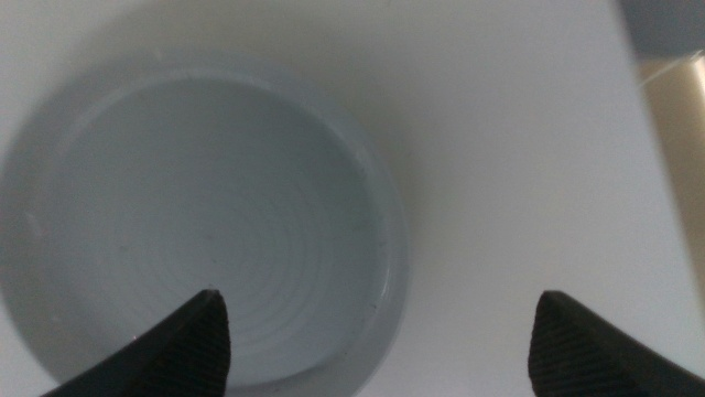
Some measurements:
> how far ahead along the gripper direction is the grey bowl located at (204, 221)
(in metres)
About 0.117 metres.
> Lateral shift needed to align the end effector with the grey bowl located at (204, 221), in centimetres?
7.7 centimetres to the left, more or less.
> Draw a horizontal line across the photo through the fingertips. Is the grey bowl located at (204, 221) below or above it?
The grey bowl located at (204, 221) appears above the fingertips in the photo.
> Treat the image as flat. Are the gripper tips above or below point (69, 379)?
In the image, the gripper tips are above point (69, 379).
